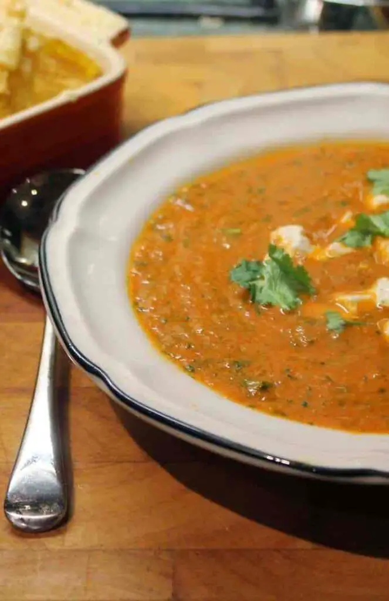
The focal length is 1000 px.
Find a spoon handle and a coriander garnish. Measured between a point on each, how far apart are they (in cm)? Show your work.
Spoon handle: pixel (40, 455), depth ≈ 33.8 cm
Coriander garnish: pixel (273, 279), depth ≈ 37.6 cm
Difference in the image plane ≈ 10.2 cm
Depth difference = 37.6 - 33.8 = 3.8 cm
Straight-line distance = √(difference in the image plane² + depth difference²) = √(10.2² + 3.8²) = 10.9 cm
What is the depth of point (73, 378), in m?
0.377
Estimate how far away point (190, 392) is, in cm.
34.0
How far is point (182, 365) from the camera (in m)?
0.356
